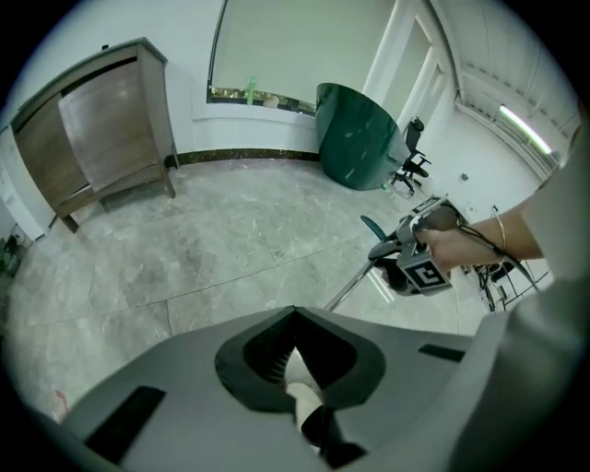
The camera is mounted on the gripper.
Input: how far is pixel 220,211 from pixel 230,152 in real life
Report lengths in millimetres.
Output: 693
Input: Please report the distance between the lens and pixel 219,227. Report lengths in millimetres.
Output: 580
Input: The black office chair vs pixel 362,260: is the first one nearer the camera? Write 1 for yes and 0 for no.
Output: 0
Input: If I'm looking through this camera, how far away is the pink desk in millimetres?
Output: no pink desk in view
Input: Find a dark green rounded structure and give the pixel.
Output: 355,134
